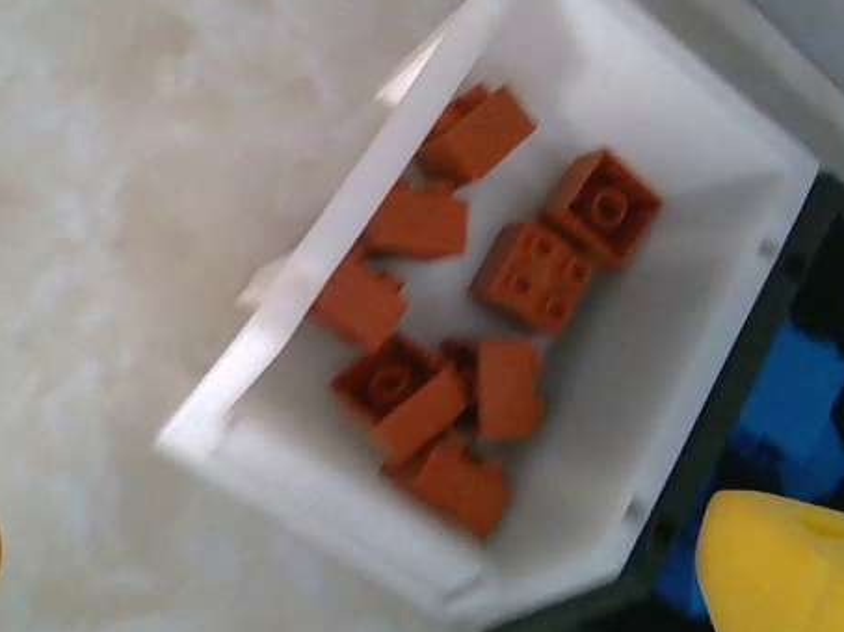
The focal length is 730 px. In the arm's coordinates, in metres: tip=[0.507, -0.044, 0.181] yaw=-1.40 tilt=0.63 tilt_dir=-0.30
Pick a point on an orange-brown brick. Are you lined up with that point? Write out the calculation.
Orange-brown brick: at (599, 201)
Where the gripper would land if lowered straight down: (215, 421)
Gap right in the image ≈ 0.144 m
Gap up in the image ≈ 0.074 m
Image right, in the arm's axes = (cos(yaw), sin(yaw)) = (cos(-1.40), sin(-1.40)) = (0.170, -0.985)
Image up, in the arm's axes = (-sin(yaw), cos(yaw)) = (0.985, 0.170)
Move = gap right × image right + gap up × image up = 0.144 × (0.170, -0.985) + 0.074 × (0.985, 0.170) = (0.097, -0.129) m
Target = tip + move = (0.507, -0.044) + (0.097, -0.129) = (0.604, -0.173) m
Length of the move = √(0.097² + (-0.129)²) = 0.161 m
Lined up (within 0.02 m)? 0.161 ≥ 0.02, so no
